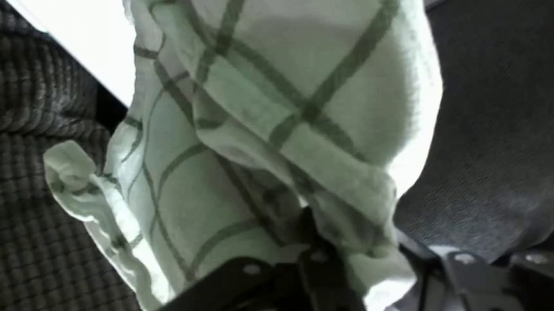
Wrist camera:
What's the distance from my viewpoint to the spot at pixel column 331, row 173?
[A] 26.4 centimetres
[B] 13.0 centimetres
B
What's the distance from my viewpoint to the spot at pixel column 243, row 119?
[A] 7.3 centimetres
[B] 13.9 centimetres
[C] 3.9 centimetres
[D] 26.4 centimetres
B
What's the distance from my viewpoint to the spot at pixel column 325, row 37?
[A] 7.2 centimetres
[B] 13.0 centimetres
B
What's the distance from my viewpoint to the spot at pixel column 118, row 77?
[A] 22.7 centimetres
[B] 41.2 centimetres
B
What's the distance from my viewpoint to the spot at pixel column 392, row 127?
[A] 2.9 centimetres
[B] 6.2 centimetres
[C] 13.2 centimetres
C
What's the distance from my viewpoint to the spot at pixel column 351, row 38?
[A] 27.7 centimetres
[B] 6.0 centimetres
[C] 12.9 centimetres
C
